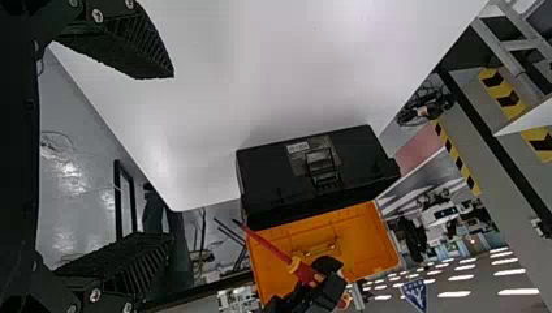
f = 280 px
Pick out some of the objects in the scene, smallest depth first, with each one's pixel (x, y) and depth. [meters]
1. black and orange toolbox: [311, 197], 0.570 m
2. blue triangular pennant: [414, 292], 4.710 m

